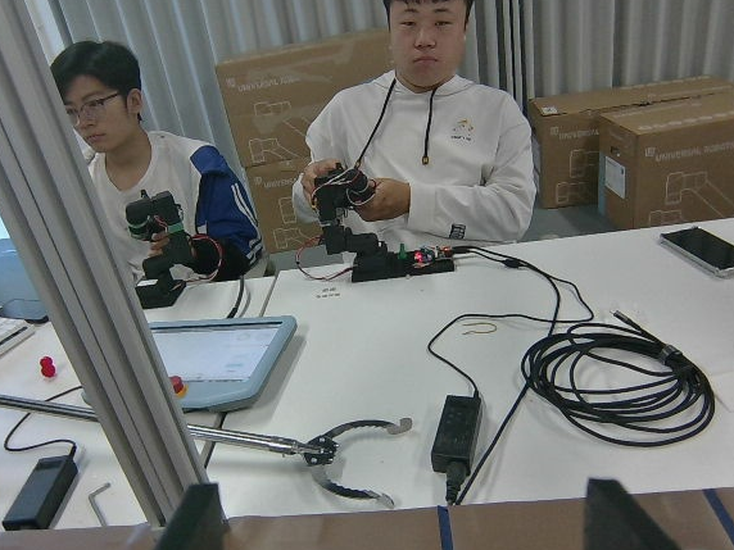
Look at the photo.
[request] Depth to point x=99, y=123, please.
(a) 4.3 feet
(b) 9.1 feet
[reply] a
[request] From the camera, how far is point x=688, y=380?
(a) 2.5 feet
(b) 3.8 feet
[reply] a
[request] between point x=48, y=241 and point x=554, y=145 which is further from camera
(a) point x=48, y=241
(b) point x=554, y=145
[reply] b
